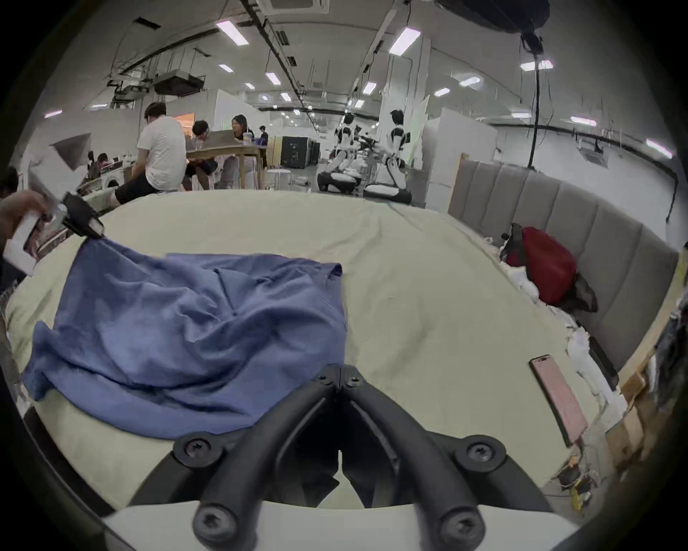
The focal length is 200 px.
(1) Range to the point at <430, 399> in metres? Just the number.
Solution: 0.17
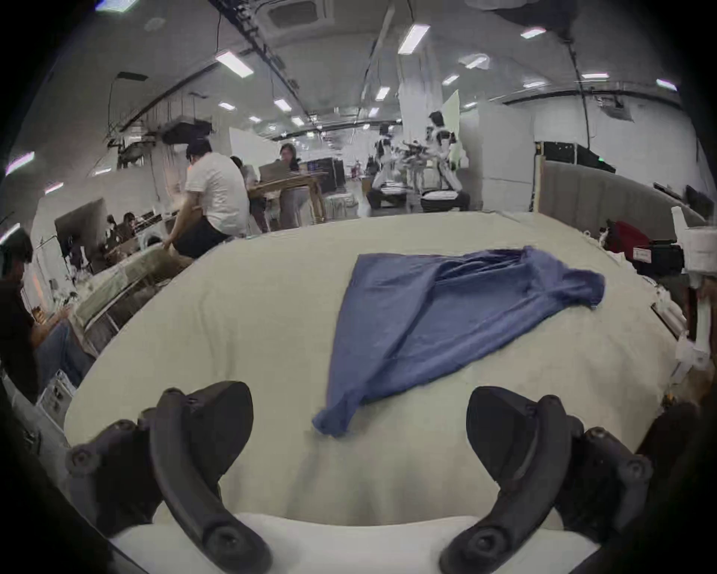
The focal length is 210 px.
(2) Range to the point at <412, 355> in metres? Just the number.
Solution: 0.27
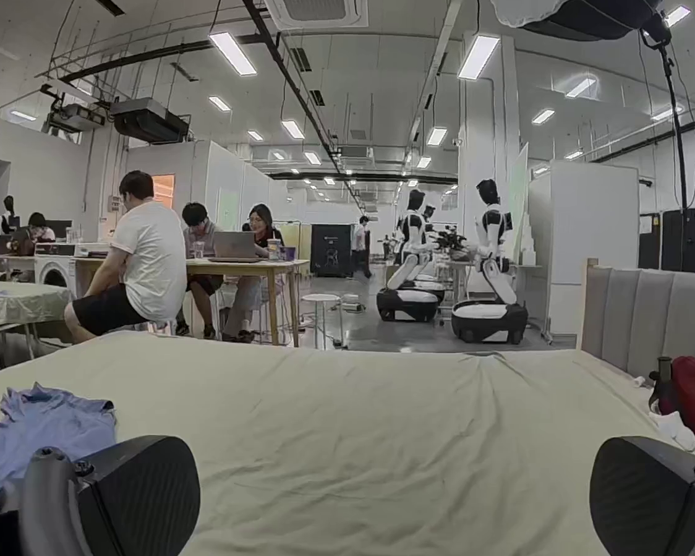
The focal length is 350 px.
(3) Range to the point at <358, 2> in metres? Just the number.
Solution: 2.71
